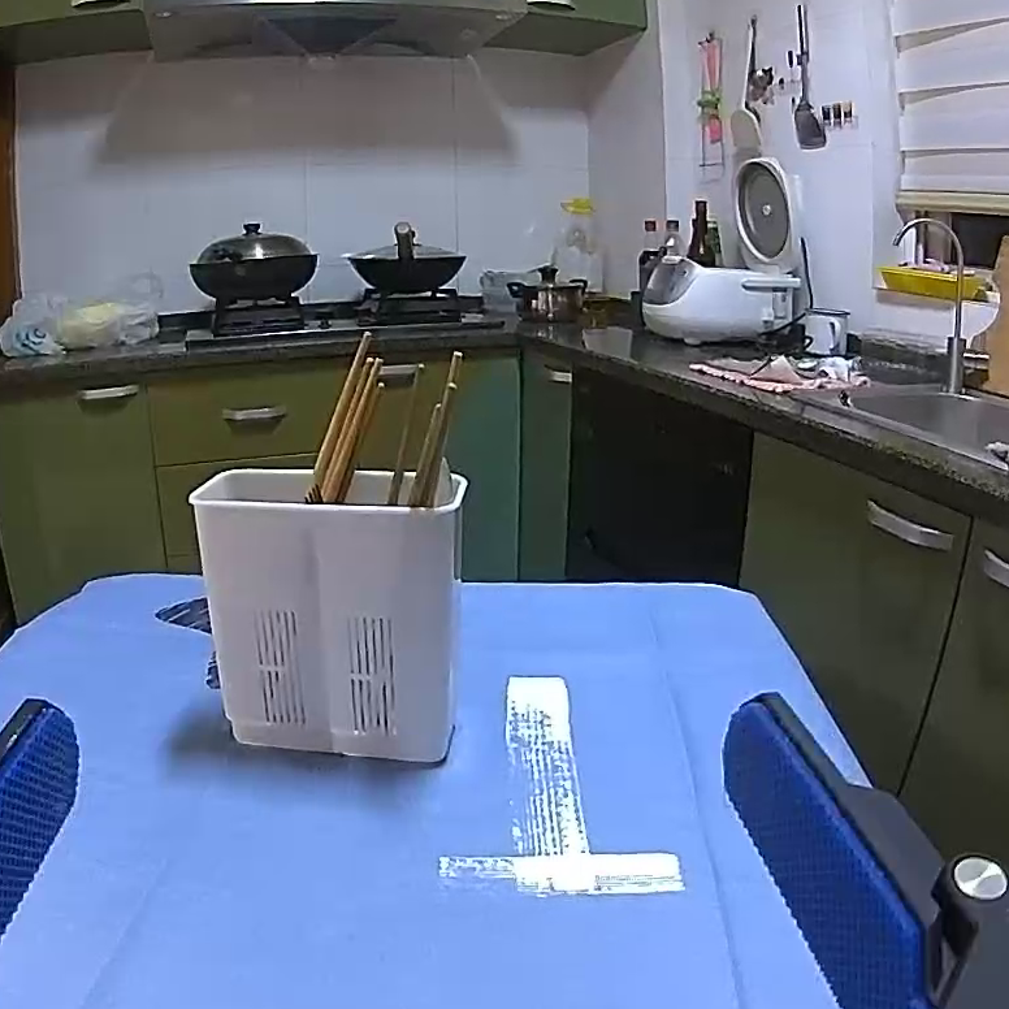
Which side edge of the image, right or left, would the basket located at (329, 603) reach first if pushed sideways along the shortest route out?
Left.

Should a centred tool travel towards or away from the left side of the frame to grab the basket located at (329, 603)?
Towards.

